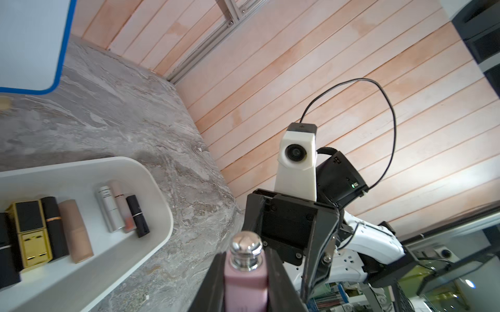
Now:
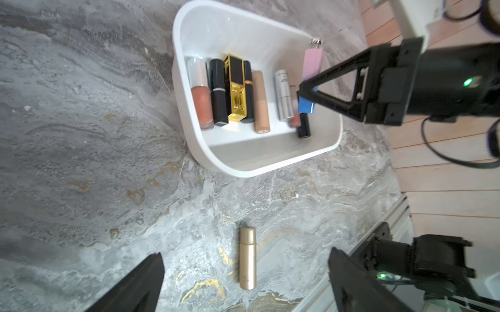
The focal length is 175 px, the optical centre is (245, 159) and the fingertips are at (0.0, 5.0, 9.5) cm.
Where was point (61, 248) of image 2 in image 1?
out of view
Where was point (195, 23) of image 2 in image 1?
out of view
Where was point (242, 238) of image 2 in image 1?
out of view
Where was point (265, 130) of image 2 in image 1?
[88, 257]
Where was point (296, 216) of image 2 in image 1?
out of view
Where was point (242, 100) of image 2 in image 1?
[42, 244]
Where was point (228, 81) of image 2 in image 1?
[16, 233]
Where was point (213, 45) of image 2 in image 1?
out of view
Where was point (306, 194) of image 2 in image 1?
[159, 287]
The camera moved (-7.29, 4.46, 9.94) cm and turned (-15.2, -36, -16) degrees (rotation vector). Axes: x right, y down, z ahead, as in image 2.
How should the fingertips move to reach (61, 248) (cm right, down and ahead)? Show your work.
Same point in image 1: out of view, so can't triangulate
Depth: about 13.6 cm
Right of the camera: about -14.4 cm
Down from the camera: about 6.5 cm
Offset = (right, down, depth) - fingertips = (-14.4, 6.5, 13.6) - (0.0, 5.0, 9.5) = (-14.4, 1.5, 4.1) cm
Would closing now pinch that exact spot? no
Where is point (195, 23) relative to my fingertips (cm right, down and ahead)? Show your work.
Same point in image 1: out of view, so can't triangulate
Depth: about 17.2 cm
Right of the camera: about -4.9 cm
Down from the camera: about -12.5 cm
Offset = (right, down, depth) - fingertips = (-4.9, -12.5, 17.2) - (0.0, 5.0, 9.5) = (-4.9, -17.5, 7.7) cm
Would closing now pinch that exact spot? no
